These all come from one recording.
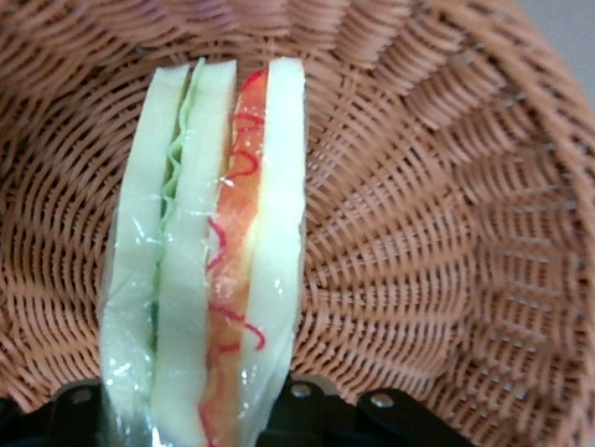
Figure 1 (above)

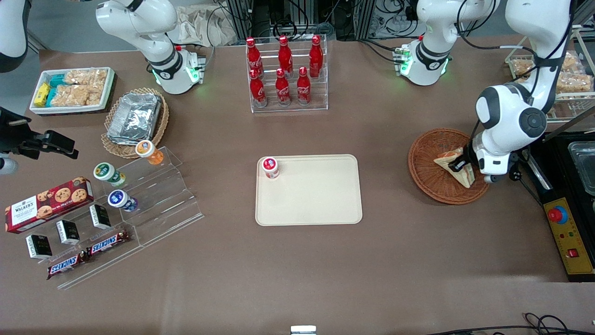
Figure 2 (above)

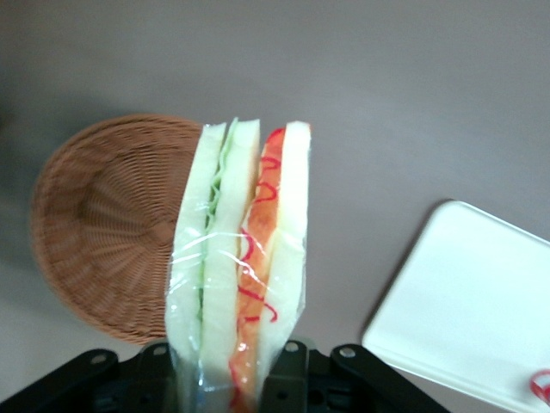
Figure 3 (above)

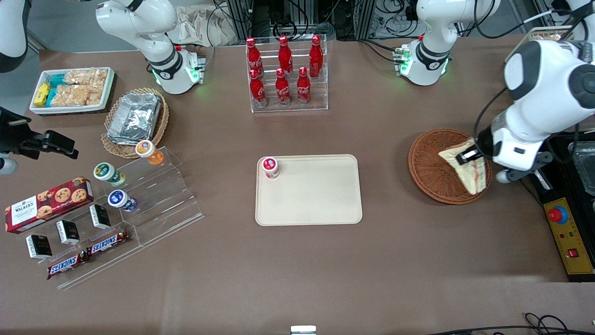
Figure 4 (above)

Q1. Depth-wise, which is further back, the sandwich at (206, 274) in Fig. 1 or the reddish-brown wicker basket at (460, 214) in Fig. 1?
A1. The reddish-brown wicker basket

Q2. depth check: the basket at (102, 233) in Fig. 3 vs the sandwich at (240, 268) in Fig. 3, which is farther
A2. The basket

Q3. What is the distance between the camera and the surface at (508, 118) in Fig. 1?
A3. Approximately 16.6 centimetres

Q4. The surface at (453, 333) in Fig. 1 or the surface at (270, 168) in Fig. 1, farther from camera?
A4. The surface at (453, 333) in Fig. 1

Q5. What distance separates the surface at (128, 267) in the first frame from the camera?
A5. Approximately 12.3 centimetres

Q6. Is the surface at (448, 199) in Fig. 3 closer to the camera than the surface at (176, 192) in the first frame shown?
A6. No

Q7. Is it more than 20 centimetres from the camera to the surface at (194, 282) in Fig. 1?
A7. No

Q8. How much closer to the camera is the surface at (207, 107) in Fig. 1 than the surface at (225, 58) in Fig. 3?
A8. 27.0 centimetres

